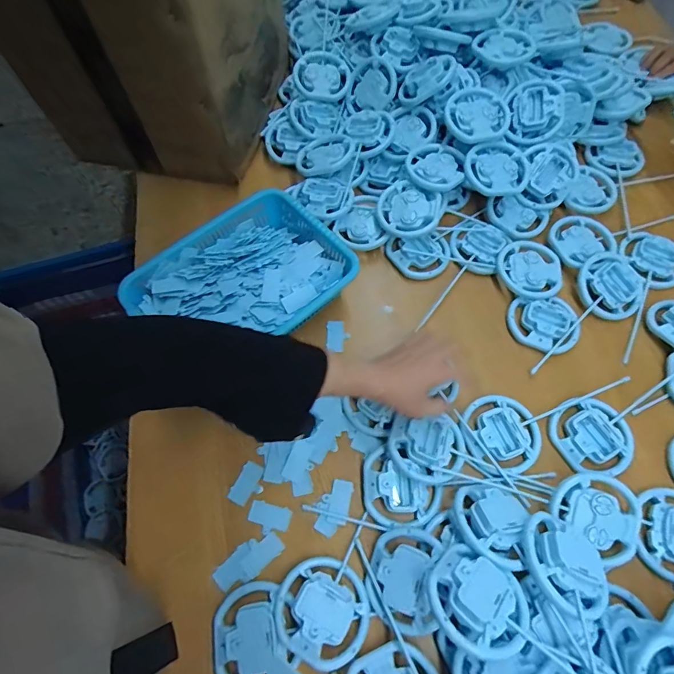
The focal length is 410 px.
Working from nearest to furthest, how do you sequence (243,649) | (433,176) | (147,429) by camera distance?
(243,649)
(147,429)
(433,176)

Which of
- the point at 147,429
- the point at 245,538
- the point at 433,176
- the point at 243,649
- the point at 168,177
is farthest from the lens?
the point at 168,177

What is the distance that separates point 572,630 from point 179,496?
0.476 m

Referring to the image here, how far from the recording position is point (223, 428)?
0.565m

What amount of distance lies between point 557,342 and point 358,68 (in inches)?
24.39

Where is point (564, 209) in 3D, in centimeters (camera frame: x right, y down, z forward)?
(40.6, -22.7, 72.9)

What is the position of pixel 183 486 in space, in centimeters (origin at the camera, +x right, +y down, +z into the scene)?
(-20.6, 20.0, 54.7)

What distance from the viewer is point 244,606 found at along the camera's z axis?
46.8 cm

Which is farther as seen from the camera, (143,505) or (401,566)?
(143,505)

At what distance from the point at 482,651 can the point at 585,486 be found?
0.234 m

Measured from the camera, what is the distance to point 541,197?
0.686 m

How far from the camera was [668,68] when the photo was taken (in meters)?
0.840

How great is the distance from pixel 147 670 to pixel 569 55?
3.514 feet

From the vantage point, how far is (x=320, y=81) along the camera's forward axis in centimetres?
78.7

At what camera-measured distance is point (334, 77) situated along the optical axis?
2.593ft

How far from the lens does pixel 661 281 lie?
66.3cm

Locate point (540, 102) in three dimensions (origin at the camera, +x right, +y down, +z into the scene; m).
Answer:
(0.343, -0.395, 0.689)

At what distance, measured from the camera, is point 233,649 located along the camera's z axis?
1.465 ft

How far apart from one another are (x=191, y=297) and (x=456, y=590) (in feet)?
1.600

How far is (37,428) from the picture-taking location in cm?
21.7

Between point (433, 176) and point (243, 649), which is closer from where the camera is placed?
point (243, 649)

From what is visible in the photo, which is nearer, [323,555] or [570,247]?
[323,555]

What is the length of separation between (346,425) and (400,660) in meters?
0.266
